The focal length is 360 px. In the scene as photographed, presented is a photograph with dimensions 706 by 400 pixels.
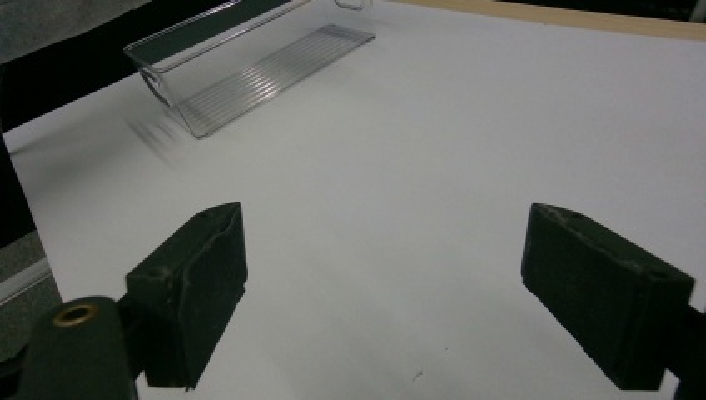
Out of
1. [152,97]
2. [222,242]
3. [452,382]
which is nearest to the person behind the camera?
[222,242]

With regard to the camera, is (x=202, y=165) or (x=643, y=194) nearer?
(x=643, y=194)

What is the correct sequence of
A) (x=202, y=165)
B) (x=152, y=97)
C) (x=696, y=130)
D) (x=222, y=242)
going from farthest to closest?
(x=152, y=97)
(x=202, y=165)
(x=696, y=130)
(x=222, y=242)

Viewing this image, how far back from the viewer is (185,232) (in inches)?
3.10

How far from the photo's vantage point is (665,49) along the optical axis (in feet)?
1.03

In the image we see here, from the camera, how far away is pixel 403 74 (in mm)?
365

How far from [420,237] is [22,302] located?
142.2cm

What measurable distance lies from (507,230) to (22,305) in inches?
57.22

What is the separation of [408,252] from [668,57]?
0.29 m

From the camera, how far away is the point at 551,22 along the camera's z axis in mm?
425

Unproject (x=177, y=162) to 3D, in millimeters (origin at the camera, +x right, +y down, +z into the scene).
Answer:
(-159, -34, 328)

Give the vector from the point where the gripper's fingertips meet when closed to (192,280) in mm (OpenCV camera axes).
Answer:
(-39, 9, -44)

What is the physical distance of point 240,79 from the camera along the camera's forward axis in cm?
42.2

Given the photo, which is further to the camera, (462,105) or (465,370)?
(462,105)

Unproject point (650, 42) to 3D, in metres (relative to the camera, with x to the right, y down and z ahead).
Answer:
(0.271, -0.143, 0.327)

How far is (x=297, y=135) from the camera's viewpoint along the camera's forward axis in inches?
12.72

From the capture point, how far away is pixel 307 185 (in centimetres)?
27.4

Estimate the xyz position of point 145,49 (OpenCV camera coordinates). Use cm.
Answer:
(-19.7, -14.3, 34.3)

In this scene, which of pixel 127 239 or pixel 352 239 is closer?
pixel 352 239

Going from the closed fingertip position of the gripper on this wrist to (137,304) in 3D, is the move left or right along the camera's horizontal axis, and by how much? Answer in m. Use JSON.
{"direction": "left", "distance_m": 0.047}

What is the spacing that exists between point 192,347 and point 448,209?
0.628ft

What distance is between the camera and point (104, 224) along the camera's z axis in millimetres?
287

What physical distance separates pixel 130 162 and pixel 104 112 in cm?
13.7

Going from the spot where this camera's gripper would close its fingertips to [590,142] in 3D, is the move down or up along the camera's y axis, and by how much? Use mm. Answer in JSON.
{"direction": "up", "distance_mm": 47}

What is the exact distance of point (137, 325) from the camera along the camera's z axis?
63 millimetres

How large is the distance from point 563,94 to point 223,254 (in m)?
0.31

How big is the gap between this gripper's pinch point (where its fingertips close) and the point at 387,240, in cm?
11.6
